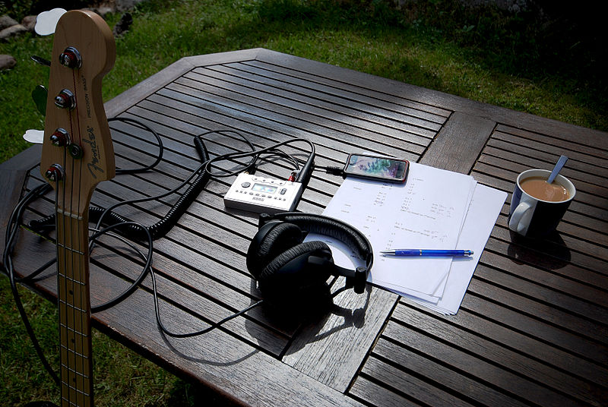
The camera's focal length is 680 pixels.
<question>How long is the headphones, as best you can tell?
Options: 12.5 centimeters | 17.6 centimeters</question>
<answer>17.6 centimeters</answer>
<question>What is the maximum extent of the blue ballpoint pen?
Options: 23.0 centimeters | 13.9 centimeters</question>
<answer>13.9 centimeters</answer>
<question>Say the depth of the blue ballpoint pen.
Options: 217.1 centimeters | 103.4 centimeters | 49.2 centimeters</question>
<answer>103.4 centimeters</answer>
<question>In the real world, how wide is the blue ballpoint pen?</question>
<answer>0.9 centimeters.</answer>
